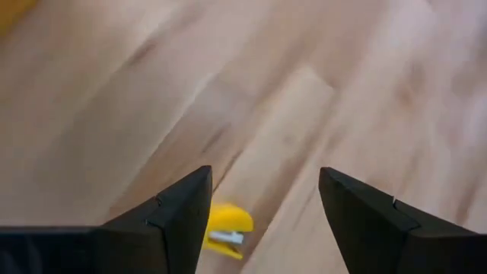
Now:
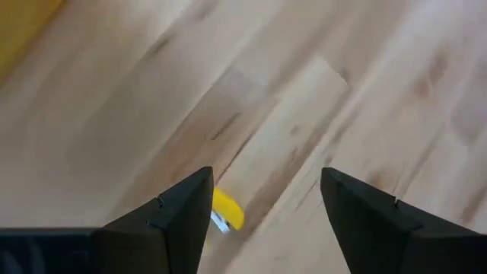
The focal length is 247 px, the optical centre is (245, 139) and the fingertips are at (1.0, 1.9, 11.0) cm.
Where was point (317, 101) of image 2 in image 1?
[309, 109]
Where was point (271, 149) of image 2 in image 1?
[265, 158]
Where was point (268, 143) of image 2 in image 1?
[263, 151]
